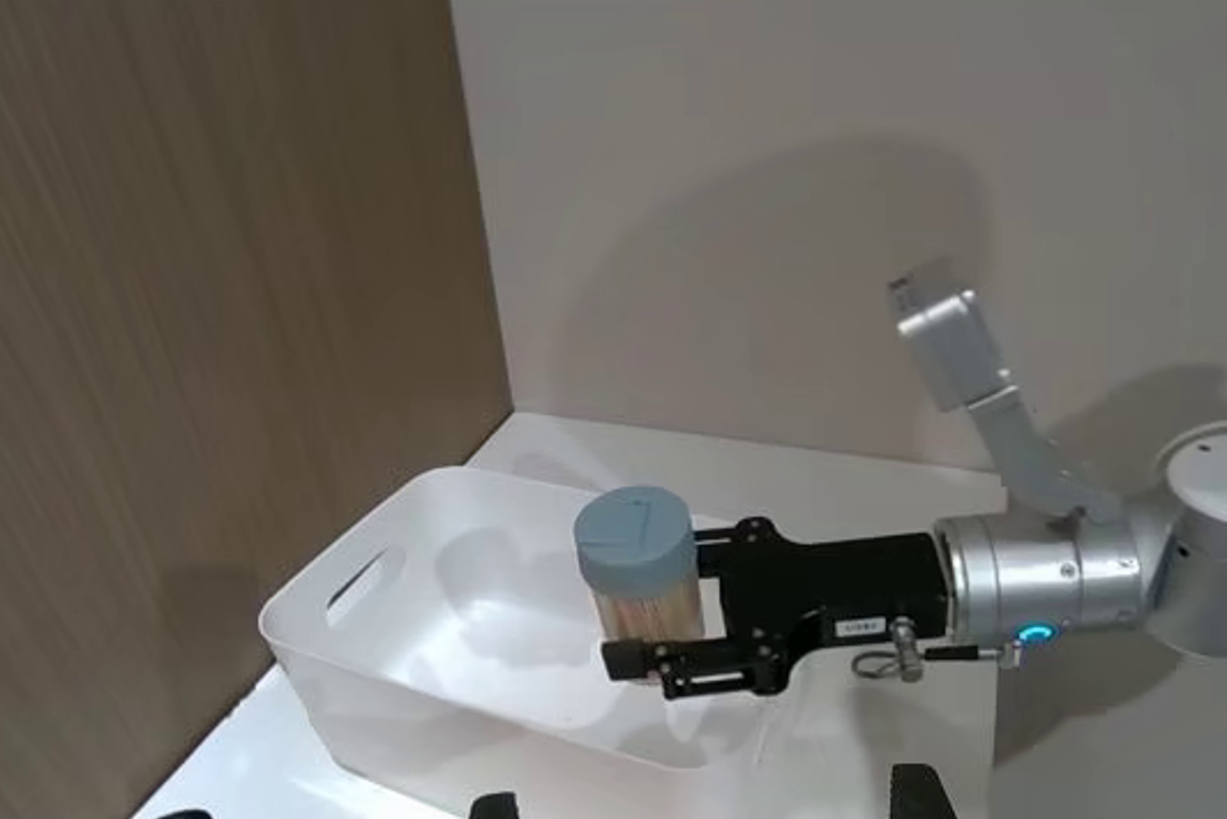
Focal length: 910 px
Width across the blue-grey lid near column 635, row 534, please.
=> Around 4.9 centimeters across.
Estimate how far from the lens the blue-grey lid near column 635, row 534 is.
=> Around 38.7 centimeters.
